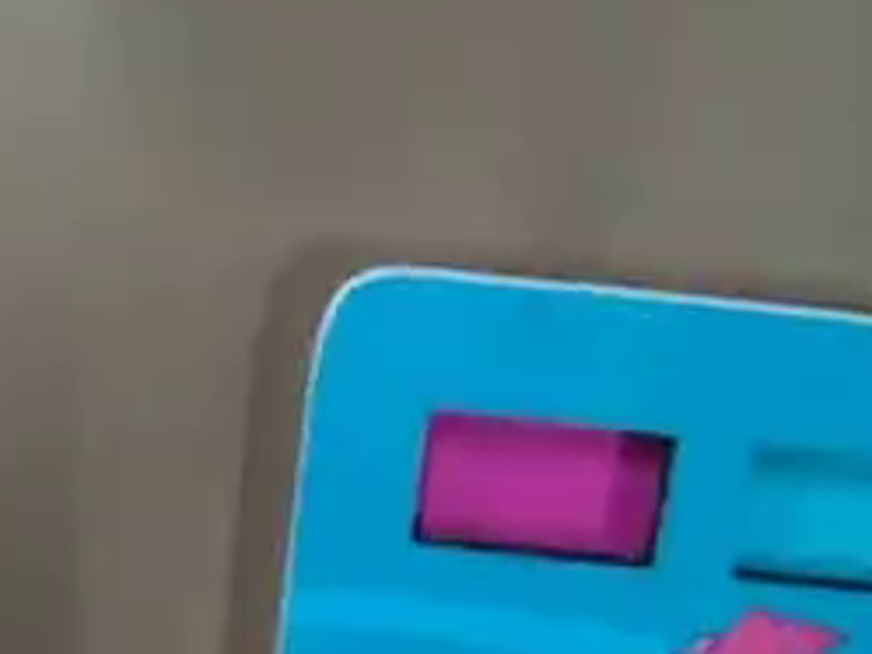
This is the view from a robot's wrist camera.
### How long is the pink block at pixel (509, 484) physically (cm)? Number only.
2.3

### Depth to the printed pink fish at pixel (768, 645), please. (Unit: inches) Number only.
5.4

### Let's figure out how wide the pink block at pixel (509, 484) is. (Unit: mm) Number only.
13

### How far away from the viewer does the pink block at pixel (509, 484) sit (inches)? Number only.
5.3

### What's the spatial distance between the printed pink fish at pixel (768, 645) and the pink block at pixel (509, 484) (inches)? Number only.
1.2

